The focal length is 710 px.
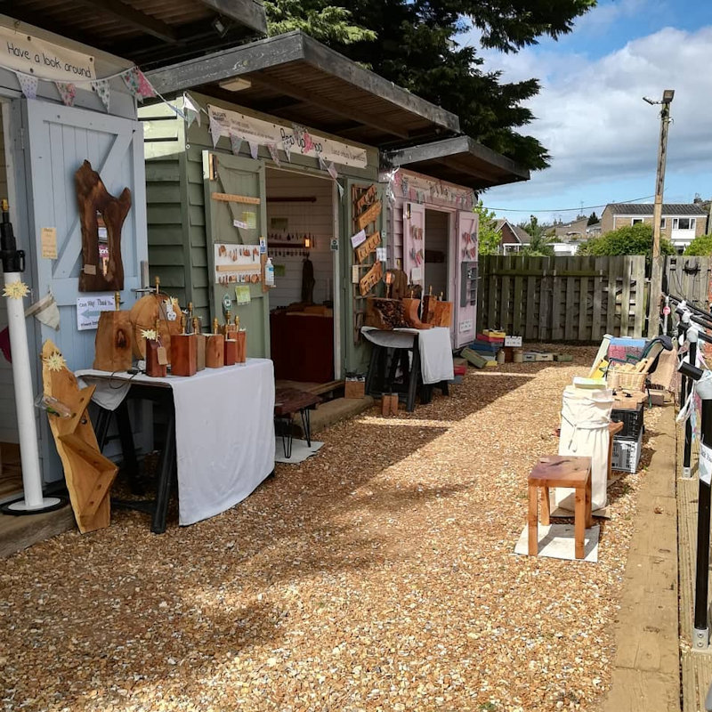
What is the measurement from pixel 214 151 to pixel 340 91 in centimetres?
116

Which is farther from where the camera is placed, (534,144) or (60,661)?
(534,144)

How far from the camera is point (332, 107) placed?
20.3 ft

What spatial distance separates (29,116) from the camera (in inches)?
153

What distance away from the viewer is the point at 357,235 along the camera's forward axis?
25.1ft

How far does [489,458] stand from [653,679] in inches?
120

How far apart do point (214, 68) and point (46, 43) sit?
1226mm

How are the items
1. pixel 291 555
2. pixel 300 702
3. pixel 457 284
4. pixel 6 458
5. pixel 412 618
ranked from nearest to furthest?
1. pixel 300 702
2. pixel 412 618
3. pixel 291 555
4. pixel 6 458
5. pixel 457 284

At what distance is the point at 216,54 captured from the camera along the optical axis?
16.2 feet

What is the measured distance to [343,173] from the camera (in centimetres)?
746

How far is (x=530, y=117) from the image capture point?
46.1ft

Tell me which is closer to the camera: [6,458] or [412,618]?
[412,618]

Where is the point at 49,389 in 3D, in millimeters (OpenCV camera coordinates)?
(-1645, 179, 3826)

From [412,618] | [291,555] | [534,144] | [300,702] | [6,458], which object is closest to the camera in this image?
[300,702]

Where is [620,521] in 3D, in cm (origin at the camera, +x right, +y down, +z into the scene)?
(158, 98, 425)

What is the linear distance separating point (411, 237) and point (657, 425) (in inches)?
157

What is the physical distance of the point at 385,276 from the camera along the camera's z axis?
8.11m

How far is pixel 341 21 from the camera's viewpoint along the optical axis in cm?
1260

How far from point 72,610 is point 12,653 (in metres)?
0.38

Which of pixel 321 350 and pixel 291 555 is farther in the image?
pixel 321 350

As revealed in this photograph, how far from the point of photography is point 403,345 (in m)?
7.49

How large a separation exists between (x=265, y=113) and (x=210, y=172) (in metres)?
1.08

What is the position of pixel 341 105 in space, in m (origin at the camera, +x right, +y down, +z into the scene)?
(-0.13, -2.20, 6.25)
